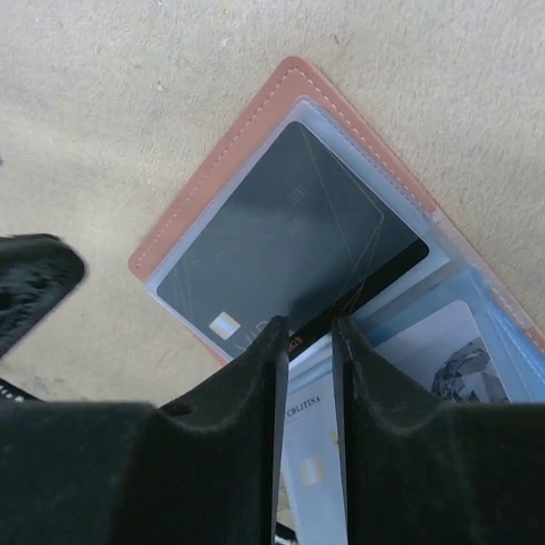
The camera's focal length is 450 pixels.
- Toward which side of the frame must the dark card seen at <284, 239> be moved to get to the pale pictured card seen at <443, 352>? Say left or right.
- right
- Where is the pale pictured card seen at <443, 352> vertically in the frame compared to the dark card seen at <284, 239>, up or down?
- down
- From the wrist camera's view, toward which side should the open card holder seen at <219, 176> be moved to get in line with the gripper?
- right
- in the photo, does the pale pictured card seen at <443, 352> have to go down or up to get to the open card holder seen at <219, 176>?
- up
